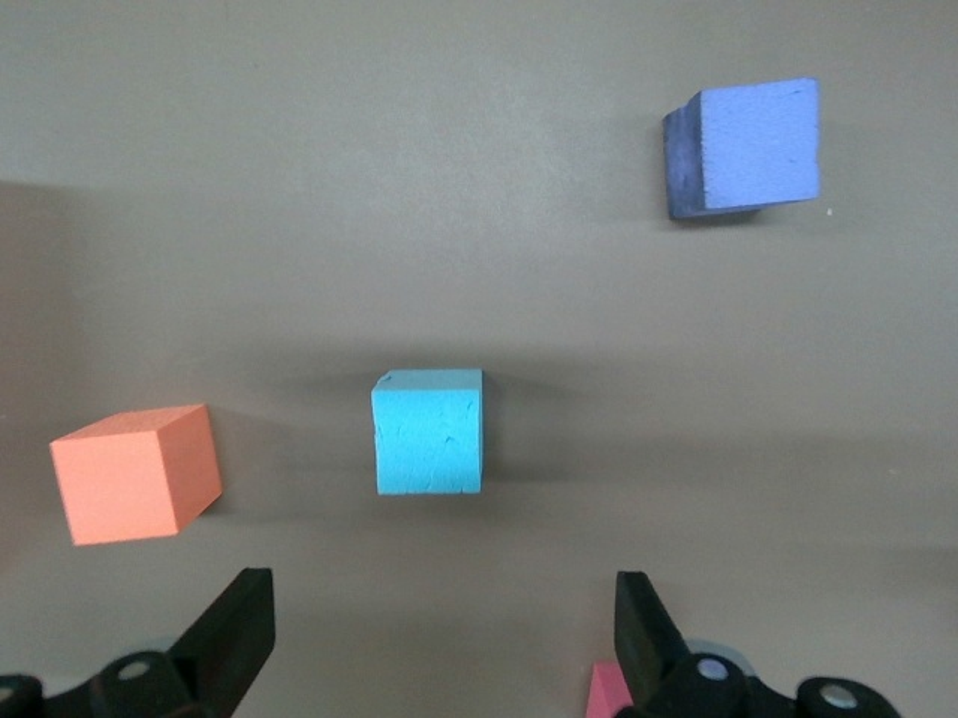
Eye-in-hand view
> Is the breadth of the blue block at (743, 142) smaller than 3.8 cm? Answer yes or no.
no
